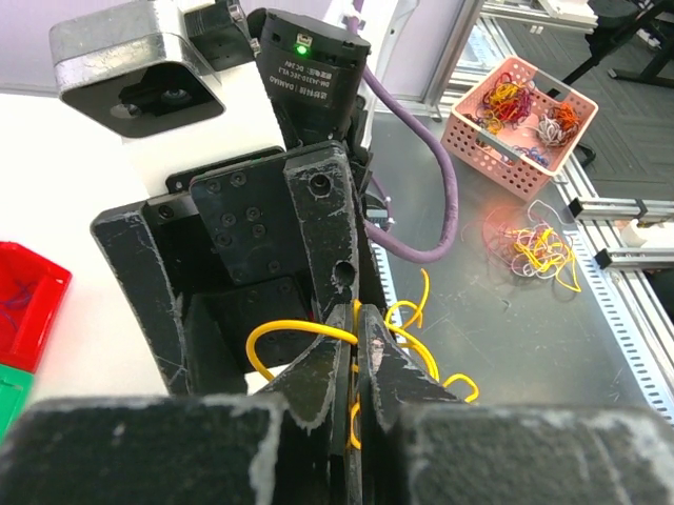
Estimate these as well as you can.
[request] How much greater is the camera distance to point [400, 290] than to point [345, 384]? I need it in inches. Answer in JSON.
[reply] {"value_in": 21.6}
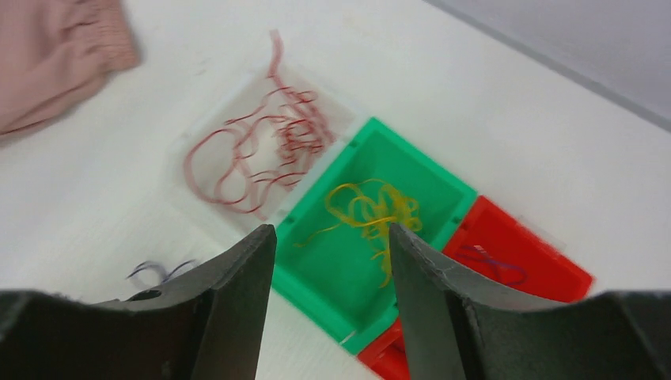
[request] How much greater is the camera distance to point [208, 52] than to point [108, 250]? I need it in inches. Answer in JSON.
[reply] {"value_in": 2.8}
